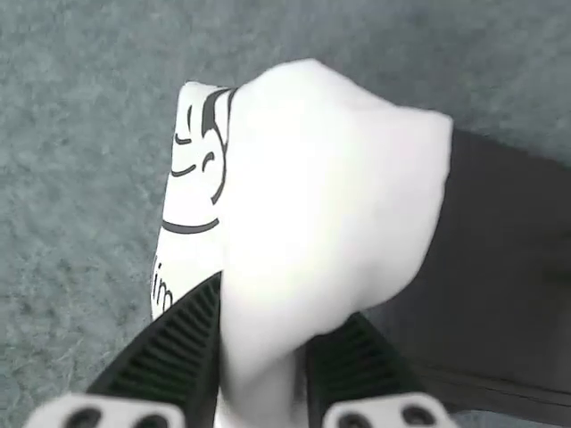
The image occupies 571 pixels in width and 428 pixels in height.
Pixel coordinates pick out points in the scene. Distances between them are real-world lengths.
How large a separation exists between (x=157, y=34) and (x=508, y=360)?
32.9 centimetres

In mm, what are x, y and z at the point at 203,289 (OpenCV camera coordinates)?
(-26, 21, 114)

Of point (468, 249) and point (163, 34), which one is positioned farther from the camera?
point (163, 34)

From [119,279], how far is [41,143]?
12.0cm

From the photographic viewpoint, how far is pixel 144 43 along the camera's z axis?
307 mm

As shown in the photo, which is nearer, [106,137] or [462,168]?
[462,168]

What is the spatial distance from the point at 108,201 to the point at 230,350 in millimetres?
240

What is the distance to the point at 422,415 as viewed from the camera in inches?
2.97

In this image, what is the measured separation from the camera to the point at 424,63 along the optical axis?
0.301 meters

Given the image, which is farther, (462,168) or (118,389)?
(462,168)

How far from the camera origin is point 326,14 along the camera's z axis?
30.4 cm

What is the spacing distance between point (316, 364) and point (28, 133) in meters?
0.314

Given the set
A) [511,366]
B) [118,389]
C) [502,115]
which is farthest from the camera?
[502,115]

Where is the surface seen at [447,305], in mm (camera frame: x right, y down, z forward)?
(93, 56, 246)

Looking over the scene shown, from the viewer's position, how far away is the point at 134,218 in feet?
0.991

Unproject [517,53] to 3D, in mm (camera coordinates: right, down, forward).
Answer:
(165, -120, 300)

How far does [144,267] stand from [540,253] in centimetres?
26.9

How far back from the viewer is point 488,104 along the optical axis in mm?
299

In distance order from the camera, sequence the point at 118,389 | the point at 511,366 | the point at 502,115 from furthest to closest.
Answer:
the point at 502,115, the point at 511,366, the point at 118,389

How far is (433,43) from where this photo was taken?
0.989 ft

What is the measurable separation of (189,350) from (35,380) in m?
0.280

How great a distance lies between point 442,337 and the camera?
0.244 meters

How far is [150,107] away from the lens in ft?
1.000
